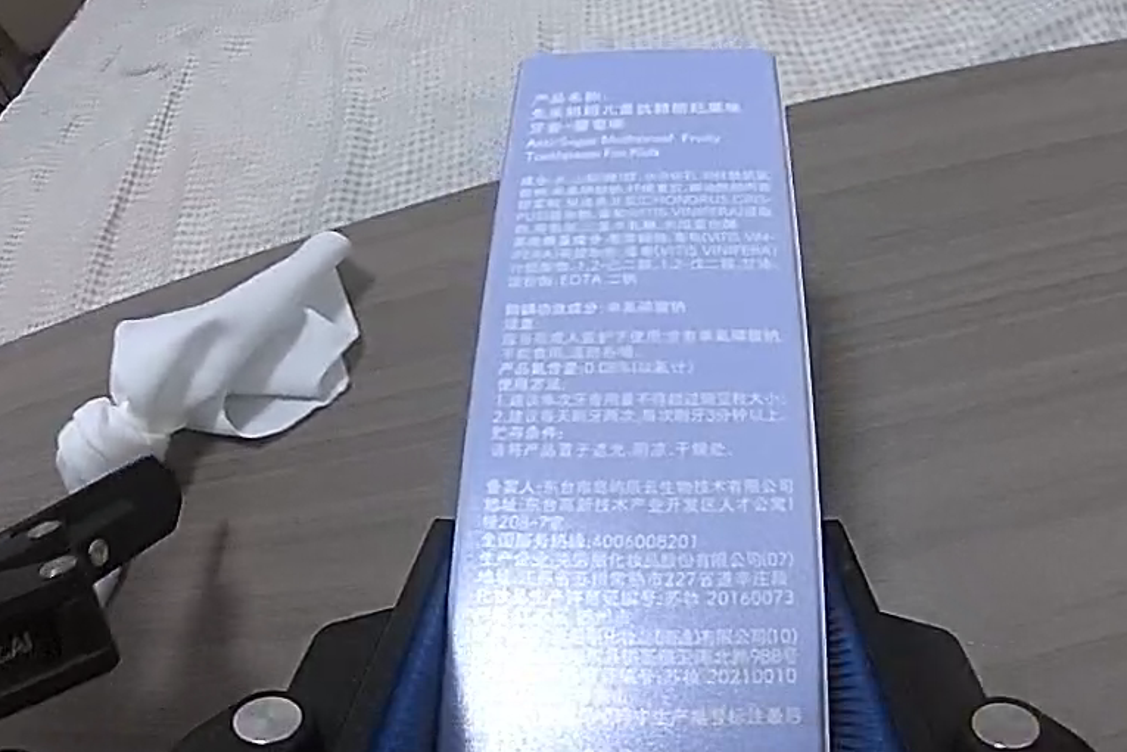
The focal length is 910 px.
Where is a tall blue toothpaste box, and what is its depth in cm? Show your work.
Pixel: (631, 518)
Opposite edges: (451, 572), (824, 579)
Size in the image = sqrt((824 - 451)**2 + (579 - 572)**2) = 373 px
True size ~ 4.3 cm
Distance = focal length * true size / size in the image = 910 * 4.3 / 373 = 10.5 cm
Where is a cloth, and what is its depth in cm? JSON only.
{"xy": [218, 370], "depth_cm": 21.1}
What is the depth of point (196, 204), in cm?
47.8
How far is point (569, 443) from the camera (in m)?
0.111
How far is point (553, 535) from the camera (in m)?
0.105
